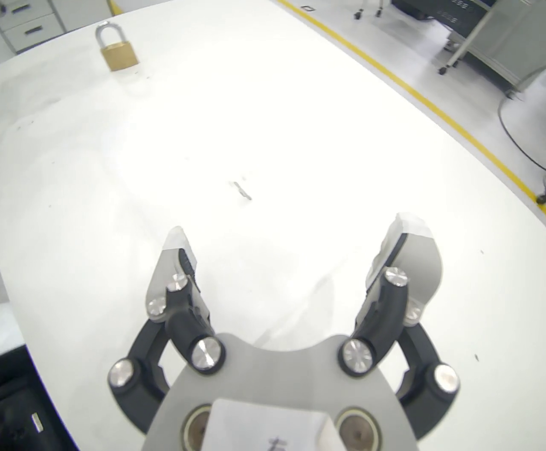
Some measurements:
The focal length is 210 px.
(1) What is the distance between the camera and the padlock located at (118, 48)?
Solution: 0.279 meters
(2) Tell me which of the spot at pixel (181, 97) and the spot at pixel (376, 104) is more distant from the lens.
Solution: the spot at pixel (376, 104)
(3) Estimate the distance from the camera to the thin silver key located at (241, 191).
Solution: 0.235 meters
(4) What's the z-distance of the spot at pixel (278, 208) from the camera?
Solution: 0.233 meters
